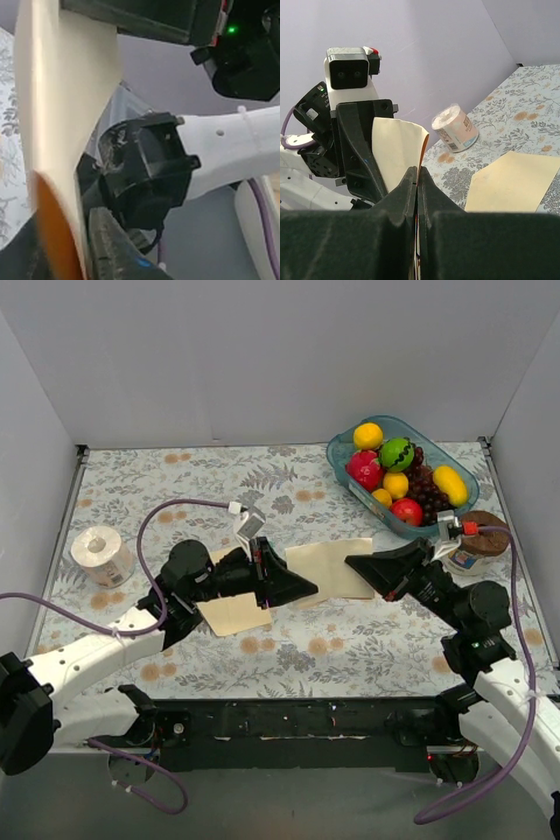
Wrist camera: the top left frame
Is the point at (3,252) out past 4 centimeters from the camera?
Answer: Yep.
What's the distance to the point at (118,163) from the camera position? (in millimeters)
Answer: About 470 millimeters.
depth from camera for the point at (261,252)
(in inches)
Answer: Somewhere near 28.4 inches.
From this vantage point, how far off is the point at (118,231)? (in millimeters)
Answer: It's roughly 120 millimeters from the lens.
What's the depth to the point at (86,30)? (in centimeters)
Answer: 17.2 centimeters or so.
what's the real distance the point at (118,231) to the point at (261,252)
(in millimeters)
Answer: Around 636 millimeters, point to point.
